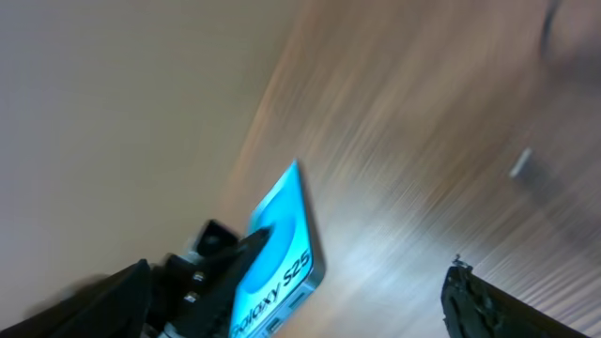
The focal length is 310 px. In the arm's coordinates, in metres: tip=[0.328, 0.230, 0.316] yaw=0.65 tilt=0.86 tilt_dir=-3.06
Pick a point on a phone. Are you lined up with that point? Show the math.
Phone: at (283, 278)
Where the gripper would land if it went straight down: (510, 200)
Error right in the image ≈ -0.048 m
Error up in the image ≈ -0.021 m
Image right, in the arm's axes = (cos(yaw), sin(yaw)) = (cos(0.65), sin(0.65)) = (0.796, 0.605)
Image up, in the arm's axes = (-sin(yaw), cos(yaw)) = (-0.605, 0.796)
Move = error right × image right + error up × image up = -0.048 × (0.796, 0.605) + (-0.021) × (-0.605, 0.796) = (-0.026, -0.046) m
Goal = tip + move = (0.328, 0.230) + (-0.026, -0.046) = (0.302, 0.184) m
Length of the move = √((-0.026)² + (-0.046)²) = 0.053 m
Lined up (within 0.02 m)? 0.053 ≥ 0.02, so no
